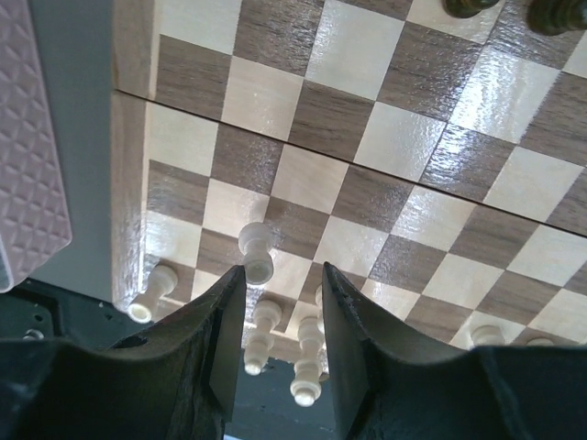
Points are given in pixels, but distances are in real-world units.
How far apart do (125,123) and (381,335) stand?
0.149 m

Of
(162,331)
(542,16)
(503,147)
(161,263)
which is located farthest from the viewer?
(161,263)

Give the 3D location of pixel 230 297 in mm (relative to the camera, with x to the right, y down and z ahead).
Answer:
(-18, 22, 106)

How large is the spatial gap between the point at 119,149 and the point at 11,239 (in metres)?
0.079

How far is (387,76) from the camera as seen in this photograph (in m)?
0.141

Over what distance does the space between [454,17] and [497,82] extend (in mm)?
30

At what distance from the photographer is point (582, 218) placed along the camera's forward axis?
159 mm

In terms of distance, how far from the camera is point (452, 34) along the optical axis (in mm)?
131

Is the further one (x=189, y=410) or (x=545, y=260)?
(x=545, y=260)

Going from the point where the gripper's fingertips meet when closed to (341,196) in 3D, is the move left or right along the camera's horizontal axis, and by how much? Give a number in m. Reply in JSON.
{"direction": "right", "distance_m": 0.026}

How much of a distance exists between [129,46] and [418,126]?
0.125m

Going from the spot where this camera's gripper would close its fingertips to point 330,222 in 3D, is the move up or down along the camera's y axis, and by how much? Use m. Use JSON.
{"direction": "up", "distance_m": 0.021}

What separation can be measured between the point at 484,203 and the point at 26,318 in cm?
32.6

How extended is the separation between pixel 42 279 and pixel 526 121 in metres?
0.317

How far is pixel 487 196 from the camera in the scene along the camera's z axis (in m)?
0.160

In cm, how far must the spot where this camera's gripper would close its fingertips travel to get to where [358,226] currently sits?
4.9

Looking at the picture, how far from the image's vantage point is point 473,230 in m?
0.169

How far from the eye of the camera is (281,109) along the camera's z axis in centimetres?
15.3

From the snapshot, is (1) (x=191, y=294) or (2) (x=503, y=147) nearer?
(2) (x=503, y=147)

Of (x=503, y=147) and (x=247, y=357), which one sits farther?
(x=247, y=357)

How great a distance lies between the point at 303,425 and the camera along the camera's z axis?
0.988 ft

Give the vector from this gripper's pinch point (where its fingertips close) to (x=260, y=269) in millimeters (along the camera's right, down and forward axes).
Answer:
(-10, -1, 2)

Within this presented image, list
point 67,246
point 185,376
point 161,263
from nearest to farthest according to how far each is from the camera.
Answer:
point 185,376 < point 161,263 < point 67,246

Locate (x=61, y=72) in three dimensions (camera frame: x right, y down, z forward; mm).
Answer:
(-120, -78, 184)

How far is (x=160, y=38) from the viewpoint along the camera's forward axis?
145mm

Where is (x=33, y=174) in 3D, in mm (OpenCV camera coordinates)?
(-141, -26, 193)

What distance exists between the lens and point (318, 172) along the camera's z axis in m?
0.165
